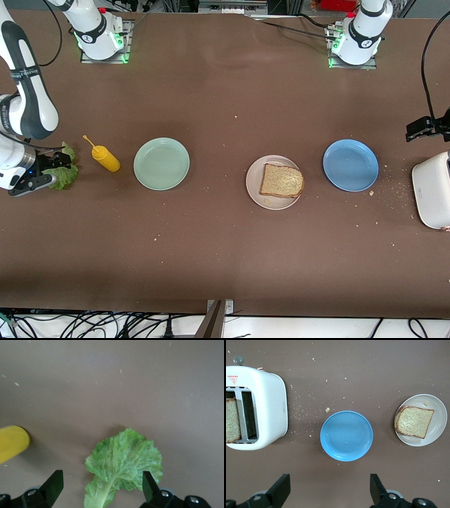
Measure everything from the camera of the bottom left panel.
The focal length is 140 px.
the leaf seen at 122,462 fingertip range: 2.2 inches.
